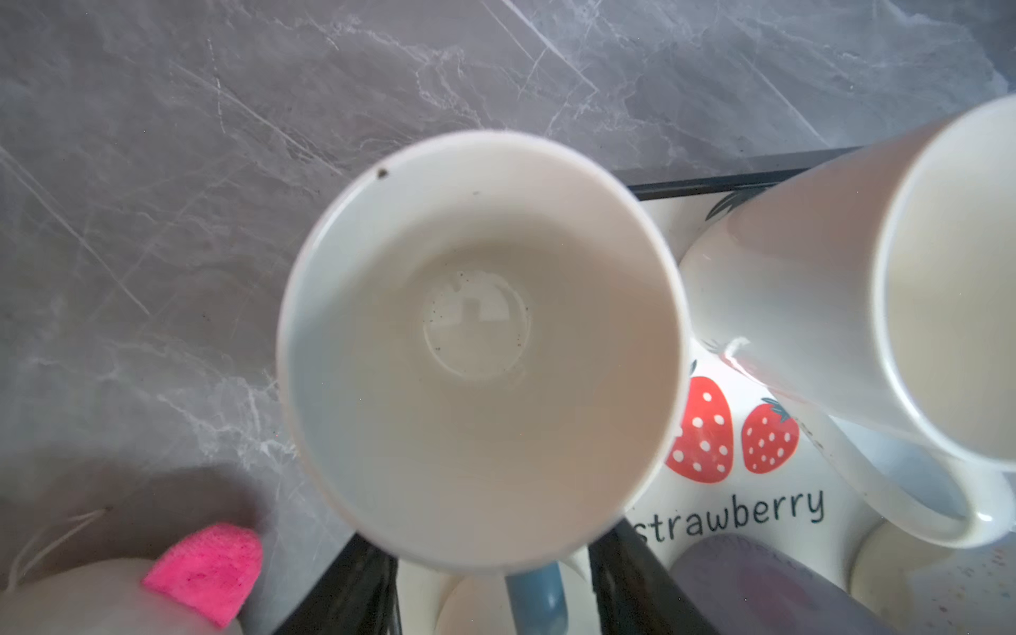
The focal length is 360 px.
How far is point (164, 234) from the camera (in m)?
0.17
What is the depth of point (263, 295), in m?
0.17
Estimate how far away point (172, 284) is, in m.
0.17
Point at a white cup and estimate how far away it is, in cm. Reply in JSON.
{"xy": [484, 332], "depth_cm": 16.9}
